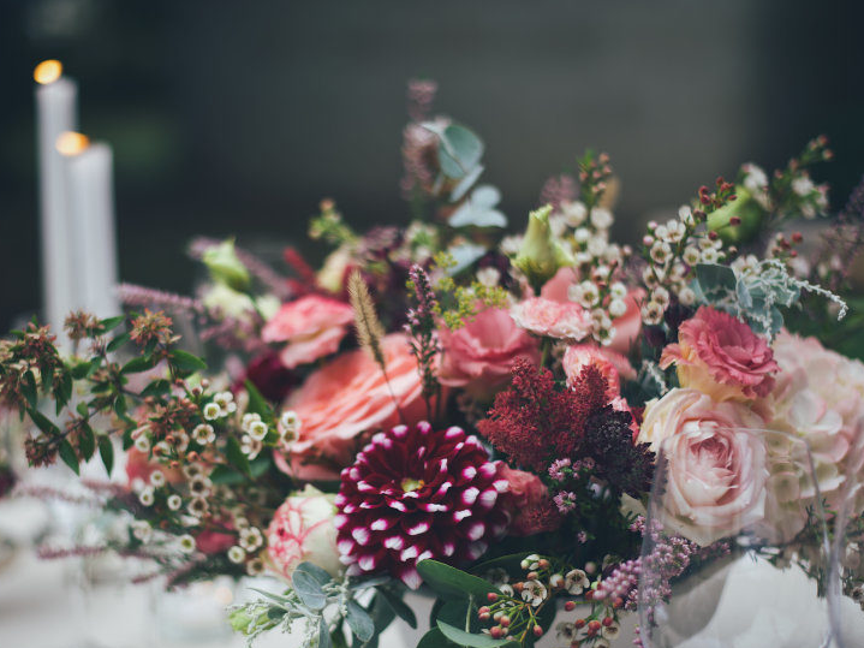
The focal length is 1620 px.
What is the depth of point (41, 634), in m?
1.129
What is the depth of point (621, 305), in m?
0.891
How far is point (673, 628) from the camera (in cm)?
76.8
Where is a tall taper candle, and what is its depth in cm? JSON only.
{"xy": [54, 192], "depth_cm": 120.3}
